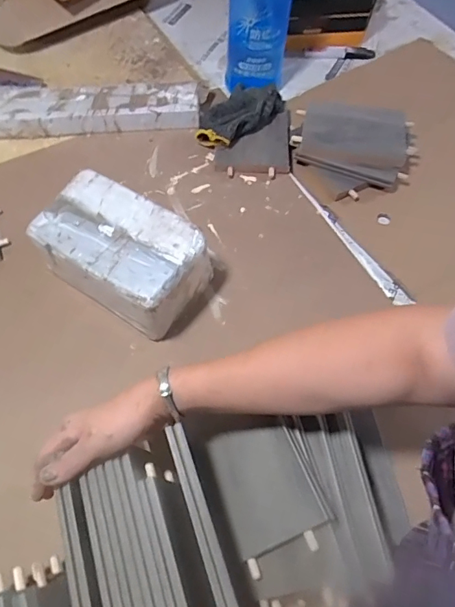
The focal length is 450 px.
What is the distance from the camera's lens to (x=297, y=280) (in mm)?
631

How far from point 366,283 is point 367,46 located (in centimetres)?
58.3

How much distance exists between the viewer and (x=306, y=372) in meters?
0.366

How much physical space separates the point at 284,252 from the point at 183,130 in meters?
0.292

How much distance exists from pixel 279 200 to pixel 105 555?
1.705ft

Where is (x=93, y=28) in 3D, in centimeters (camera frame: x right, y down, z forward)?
(-27.9, -56.6, 88.5)

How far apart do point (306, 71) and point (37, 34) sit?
54.5cm

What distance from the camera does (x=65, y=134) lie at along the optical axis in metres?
0.738

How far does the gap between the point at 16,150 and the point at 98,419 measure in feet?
1.875

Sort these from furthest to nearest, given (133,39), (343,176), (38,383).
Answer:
(133,39)
(343,176)
(38,383)

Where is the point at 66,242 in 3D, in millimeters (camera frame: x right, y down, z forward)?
(-194, -73, 513)

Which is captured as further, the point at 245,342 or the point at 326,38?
the point at 326,38

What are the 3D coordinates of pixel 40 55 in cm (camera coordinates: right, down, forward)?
(-37.9, -49.9, 85.5)

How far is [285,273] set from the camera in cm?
63.4

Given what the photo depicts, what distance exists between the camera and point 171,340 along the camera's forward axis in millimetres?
562

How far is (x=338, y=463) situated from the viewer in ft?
1.395

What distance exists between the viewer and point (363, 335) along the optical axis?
1.167ft

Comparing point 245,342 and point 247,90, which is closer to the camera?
point 245,342

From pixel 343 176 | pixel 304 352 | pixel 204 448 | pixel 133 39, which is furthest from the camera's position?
pixel 133 39

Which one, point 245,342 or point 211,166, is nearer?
point 245,342

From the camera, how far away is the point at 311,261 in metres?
0.646

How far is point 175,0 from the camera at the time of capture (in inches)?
39.21

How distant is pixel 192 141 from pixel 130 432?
1.762 feet
